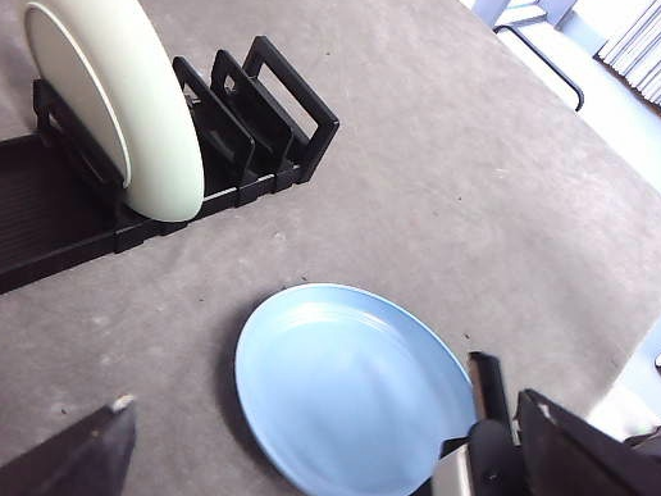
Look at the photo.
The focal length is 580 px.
From the wrist camera view, how far is the black rack seen at x=87, y=206 from the fingertips?
A. 38.3 centimeters
B. 79.7 centimeters
Answer: A
Should the end effector go left or right so it's aligned with the plate seen at x=350, y=412?
A. right
B. left
Answer: A
From the gripper's perspective, how far above or below its aim is the plate seen at x=350, y=412?
A. down 18.6 centimeters
B. up 18.6 centimeters
Answer: A
